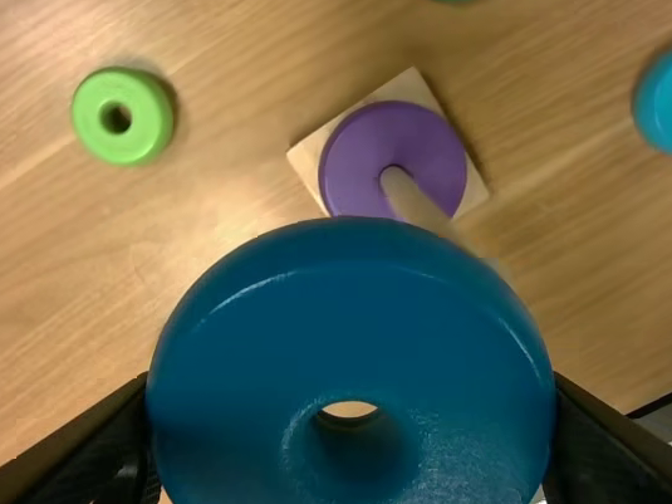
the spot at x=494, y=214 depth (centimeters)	29.8
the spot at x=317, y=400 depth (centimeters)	7.2
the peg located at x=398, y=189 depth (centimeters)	21.2
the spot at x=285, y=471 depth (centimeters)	7.6
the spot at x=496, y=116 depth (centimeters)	28.0
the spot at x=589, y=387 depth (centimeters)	33.6
